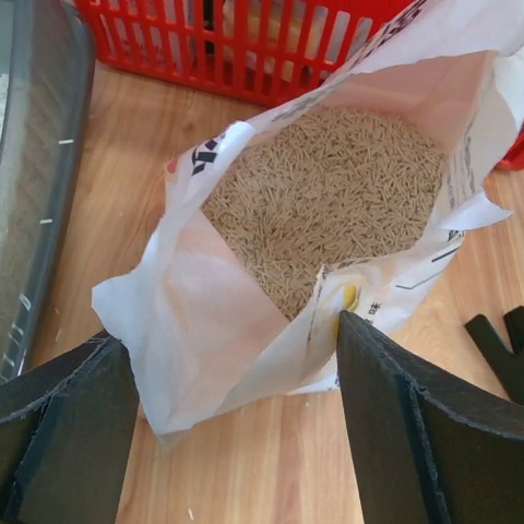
With respect to the gripper tips, the lateral displacement of the red basket at column 170, row 40 is 57 millimeters left.
Seen from the wrist camera, the litter box at column 20, row 38 is offset from the fingertips by 128 millimeters left.
The fingertips would come level with the litter box at column 20, row 38 after a forward move of 189 millimeters.
The forward distance from the fingertips along the gripper's pointing direction to the red basket at column 170, row 40 is 282 millimeters.
